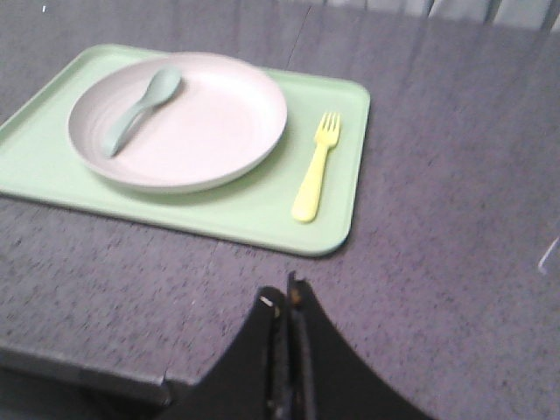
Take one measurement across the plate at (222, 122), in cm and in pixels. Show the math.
Real size ≈ 22.0 cm
Opposite edges: (70, 143), (285, 104)
Size in the image = sqrt((285 - 70)^2 + (143 - 104)^2) = 219 px
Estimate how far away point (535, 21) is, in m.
0.676
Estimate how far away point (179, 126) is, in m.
0.482
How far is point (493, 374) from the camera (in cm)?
30.3
